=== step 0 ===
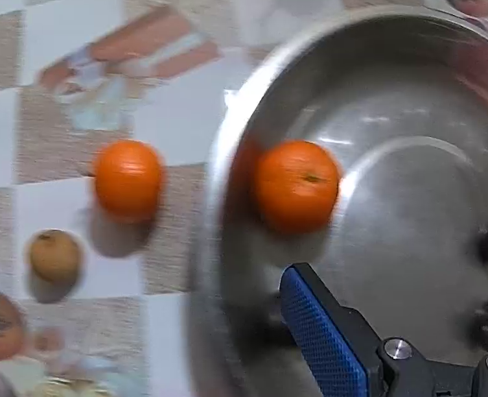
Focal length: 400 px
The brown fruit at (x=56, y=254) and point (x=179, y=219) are 6 cm apart.
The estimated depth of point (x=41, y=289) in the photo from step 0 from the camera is 17 cm.
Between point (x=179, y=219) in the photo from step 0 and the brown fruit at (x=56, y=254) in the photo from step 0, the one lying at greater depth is point (x=179, y=219) in the photo from step 0.
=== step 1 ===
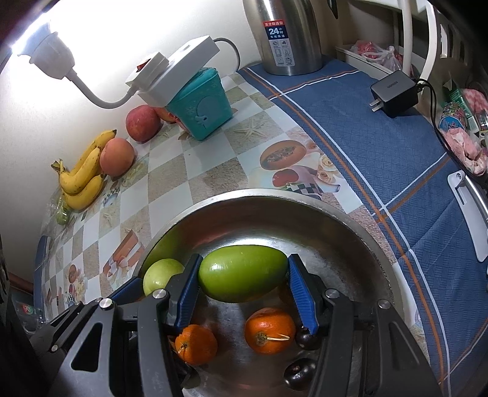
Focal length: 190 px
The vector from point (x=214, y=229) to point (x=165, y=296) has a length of 10 cm.
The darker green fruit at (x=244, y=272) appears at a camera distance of 9 cm.
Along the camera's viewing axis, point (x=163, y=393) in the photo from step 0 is 17 cm out.
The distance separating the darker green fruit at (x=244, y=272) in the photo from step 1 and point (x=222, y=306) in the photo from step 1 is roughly 8 cm.
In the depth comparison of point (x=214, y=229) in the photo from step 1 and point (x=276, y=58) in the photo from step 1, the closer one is point (x=214, y=229) in the photo from step 1.
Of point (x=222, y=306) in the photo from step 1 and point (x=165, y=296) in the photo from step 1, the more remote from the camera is point (x=222, y=306) in the photo from step 1.
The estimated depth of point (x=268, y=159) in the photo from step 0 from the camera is 17 cm.
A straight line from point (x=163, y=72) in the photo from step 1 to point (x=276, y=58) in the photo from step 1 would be 22 cm long.
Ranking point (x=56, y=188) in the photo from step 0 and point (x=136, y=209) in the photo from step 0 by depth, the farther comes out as point (x=56, y=188) in the photo from step 0.
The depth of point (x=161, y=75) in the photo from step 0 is 20 cm.
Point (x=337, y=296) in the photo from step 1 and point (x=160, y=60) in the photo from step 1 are 25 cm apart.
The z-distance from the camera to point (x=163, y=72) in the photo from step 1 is 15 cm.
